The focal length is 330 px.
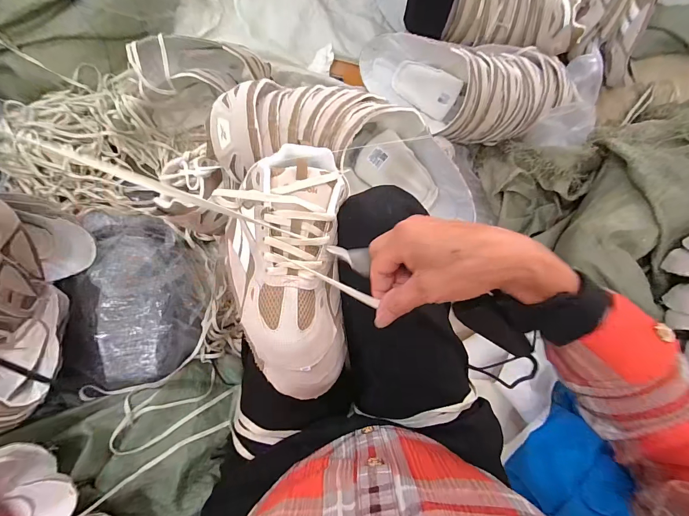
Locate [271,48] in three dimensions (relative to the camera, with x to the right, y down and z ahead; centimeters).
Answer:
(-19.0, -54.5, 85.3)

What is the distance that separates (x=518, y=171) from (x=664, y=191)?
0.804ft

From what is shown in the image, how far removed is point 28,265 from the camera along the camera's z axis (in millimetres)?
554

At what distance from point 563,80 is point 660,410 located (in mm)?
755

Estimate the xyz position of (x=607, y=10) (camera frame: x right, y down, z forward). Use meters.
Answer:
(0.593, -0.559, 0.742)

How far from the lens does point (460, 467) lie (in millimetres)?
241

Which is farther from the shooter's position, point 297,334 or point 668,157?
point 668,157

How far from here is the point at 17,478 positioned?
51.3 cm

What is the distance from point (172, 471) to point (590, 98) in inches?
46.34

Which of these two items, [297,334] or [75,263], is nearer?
[297,334]

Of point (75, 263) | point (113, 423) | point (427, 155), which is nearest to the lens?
point (427, 155)

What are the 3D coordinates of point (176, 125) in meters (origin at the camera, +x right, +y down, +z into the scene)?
(-0.390, -0.307, 0.762)

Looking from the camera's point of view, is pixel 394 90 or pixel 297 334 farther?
pixel 394 90

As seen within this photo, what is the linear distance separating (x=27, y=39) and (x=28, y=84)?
9.3 cm

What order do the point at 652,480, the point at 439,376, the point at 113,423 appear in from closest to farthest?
the point at 652,480 < the point at 439,376 < the point at 113,423

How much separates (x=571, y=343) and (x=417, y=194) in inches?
13.06

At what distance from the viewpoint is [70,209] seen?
0.677 m

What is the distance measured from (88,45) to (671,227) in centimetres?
124.1

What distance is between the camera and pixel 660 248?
0.574 meters

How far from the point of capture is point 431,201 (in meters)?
0.513

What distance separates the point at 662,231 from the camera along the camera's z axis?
569mm

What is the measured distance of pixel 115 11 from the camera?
0.743m

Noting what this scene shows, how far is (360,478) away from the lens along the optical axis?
0.743 ft
